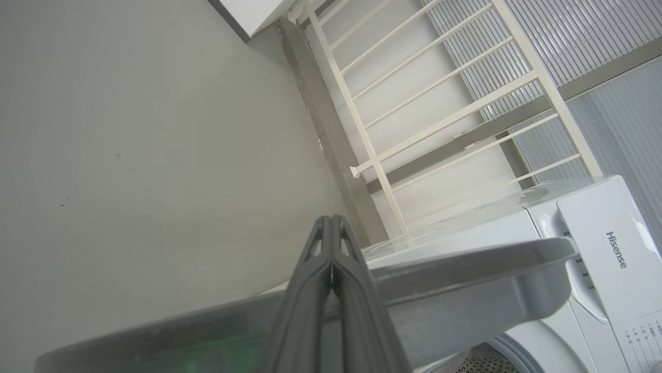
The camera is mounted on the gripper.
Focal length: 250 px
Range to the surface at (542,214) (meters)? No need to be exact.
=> approx. 0.37 metres
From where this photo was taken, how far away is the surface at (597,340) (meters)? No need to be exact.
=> approx. 0.35 metres
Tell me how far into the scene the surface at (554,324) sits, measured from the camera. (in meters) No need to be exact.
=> approx. 0.37 metres
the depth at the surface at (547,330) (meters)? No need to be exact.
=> approx. 0.37 metres
